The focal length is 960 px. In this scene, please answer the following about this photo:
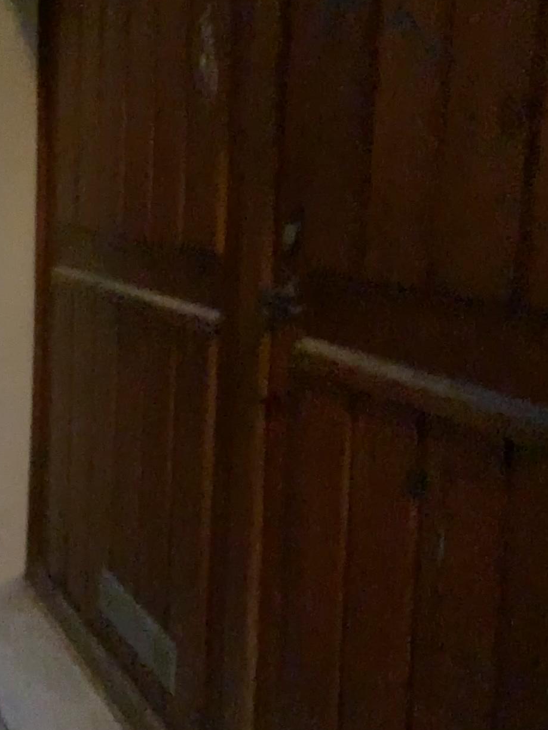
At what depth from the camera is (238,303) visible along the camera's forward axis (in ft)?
5.28

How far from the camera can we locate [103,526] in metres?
2.26

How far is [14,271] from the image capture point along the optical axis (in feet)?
8.30

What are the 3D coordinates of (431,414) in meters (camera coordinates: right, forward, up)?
(0.19, 1.22, -0.06)

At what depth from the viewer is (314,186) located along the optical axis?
1425mm

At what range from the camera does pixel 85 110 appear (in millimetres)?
2226

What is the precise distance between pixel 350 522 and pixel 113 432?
92cm

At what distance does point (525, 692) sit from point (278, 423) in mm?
567

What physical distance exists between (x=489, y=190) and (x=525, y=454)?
0.30 m

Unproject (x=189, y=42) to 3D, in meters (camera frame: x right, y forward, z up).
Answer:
(-0.16, 1.75, 0.60)

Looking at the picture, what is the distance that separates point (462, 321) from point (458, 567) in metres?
0.30

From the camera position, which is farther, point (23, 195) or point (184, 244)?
point (23, 195)

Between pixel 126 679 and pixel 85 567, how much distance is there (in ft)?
1.05

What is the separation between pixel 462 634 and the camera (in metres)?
1.20

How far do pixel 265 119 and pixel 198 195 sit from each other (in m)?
0.28

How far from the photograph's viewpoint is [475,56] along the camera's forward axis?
1.11 m

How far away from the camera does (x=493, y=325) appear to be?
44.7 inches

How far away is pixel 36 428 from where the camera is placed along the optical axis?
2688 millimetres

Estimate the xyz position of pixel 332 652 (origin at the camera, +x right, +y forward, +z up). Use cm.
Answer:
(8, 144, -42)
